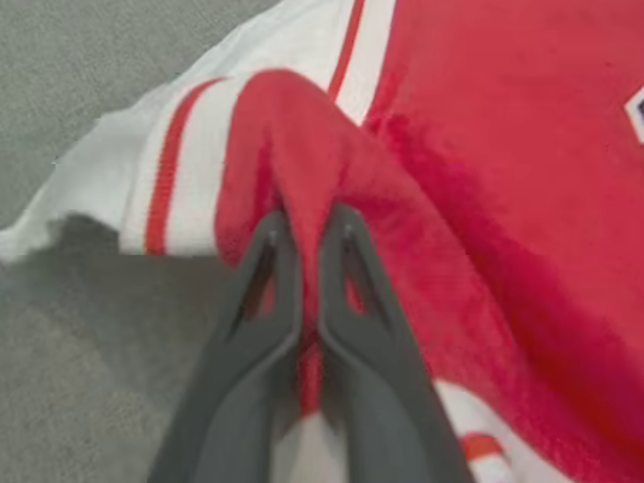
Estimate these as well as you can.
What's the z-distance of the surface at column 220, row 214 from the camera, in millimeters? approx. 123mm
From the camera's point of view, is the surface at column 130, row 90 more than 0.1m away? yes
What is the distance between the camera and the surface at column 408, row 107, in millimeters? approx. 168mm
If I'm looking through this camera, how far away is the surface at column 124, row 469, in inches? approx. 7.2in
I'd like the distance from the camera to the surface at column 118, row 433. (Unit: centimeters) approx. 18.9cm
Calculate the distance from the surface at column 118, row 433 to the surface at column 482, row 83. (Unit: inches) approx. 5.1in
